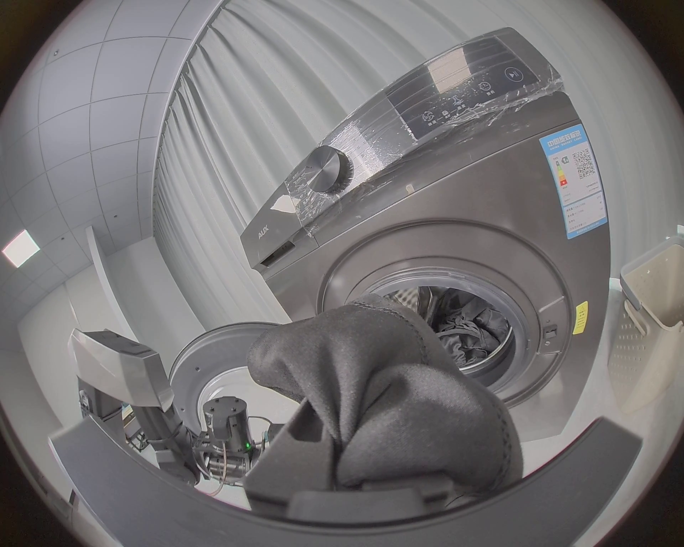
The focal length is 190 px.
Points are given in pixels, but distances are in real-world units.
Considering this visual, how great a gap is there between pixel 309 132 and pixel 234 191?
65.1 centimetres

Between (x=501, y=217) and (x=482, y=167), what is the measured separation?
0.057 meters

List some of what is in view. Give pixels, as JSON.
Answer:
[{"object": "laundry basket", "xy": [653, 313]}]

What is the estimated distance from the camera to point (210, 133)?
93.6 centimetres

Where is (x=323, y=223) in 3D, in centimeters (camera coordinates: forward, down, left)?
(26.5, -7.2, 2.8)

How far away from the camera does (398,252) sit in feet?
0.801

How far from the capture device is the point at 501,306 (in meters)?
0.197

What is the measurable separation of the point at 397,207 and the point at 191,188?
1981mm

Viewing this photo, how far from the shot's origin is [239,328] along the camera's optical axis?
330mm

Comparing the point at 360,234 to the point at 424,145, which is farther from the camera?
the point at 360,234

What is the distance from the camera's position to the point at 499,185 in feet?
0.468

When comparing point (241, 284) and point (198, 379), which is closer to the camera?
point (198, 379)

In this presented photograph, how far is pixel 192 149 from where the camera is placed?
3.632ft

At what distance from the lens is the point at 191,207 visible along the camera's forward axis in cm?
144.9

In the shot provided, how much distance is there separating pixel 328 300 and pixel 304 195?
19.6 centimetres

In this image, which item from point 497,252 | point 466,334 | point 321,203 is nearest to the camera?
point 497,252

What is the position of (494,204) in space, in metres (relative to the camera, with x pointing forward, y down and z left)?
(0.155, -0.072, -0.159)

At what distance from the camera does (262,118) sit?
75.2 cm
